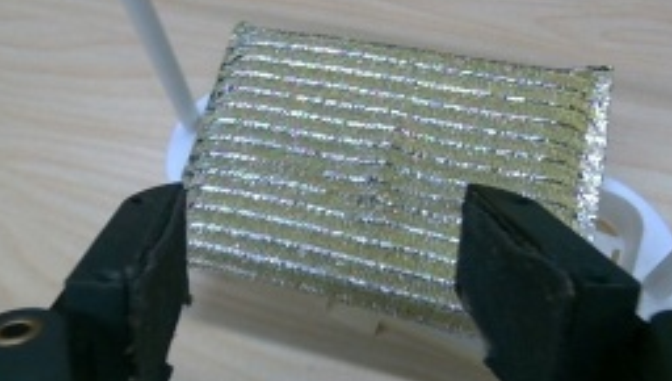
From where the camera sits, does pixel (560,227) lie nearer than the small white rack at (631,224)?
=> yes
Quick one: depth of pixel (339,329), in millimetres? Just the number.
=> 193
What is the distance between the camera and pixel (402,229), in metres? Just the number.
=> 0.171
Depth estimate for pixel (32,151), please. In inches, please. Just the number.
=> 9.6
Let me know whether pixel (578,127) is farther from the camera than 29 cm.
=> no
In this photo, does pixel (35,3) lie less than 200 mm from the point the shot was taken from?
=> no
